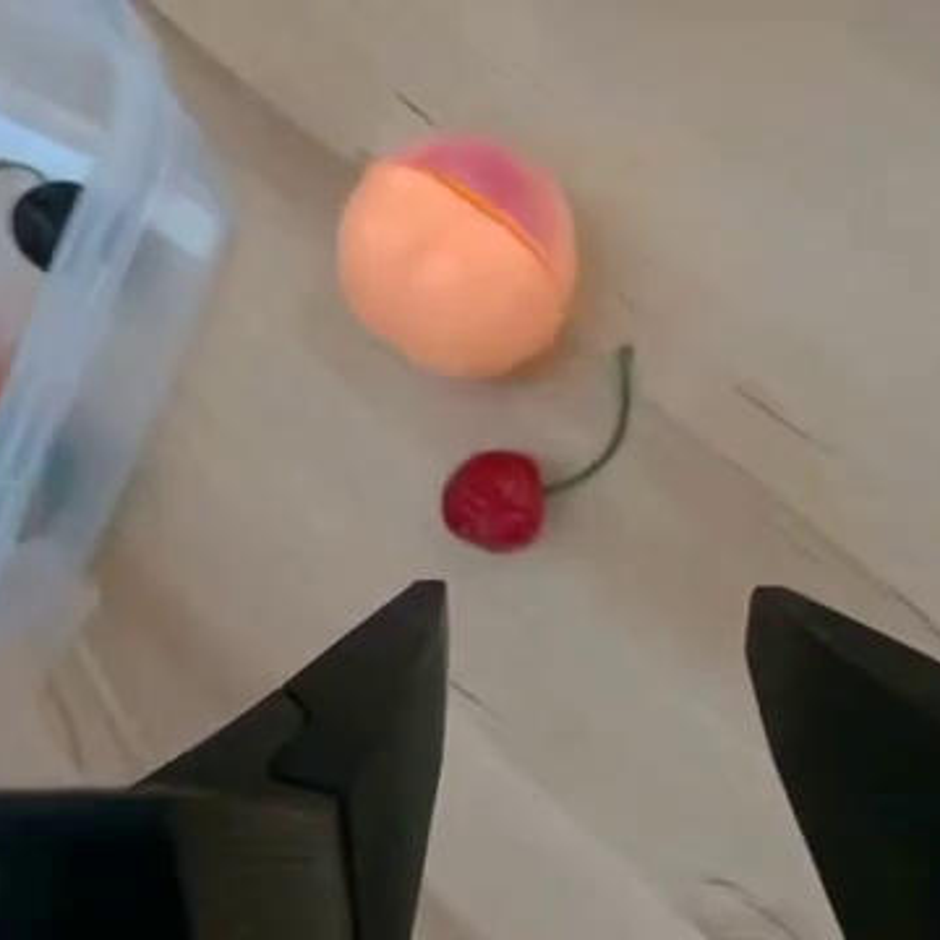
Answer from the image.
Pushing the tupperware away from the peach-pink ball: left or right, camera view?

Left

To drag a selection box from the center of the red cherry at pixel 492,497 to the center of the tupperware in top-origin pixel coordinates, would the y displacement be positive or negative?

Negative

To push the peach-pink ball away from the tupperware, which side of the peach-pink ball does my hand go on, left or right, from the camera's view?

Left

